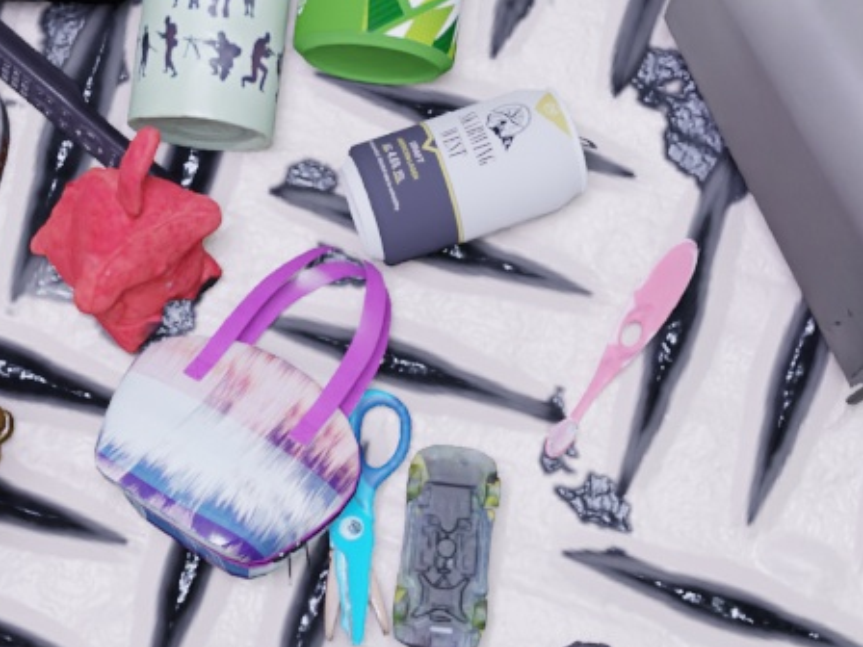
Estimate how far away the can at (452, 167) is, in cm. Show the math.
Edges: (350, 213), (577, 138)
True span: about 12.2 cm
Span in pixels = sqrt((577 - 350)^2 + (213 - 138)^2) = 239 px
Focal length: about 1770 px
Depth = focal length * true span / span in pixels = 1770 * 12.2 / 239 = 90.4 cm
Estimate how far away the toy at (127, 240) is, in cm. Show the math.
Edges: (79, 310), (214, 200)
True span: about 8.6 cm
Span in pixels = sqrt((214 - 79)^2 + (310 - 200)^2) = 174 px
Depth = focal length * true span / span in pixels = 1770 * 8.6 / 174 = 87.5 cm
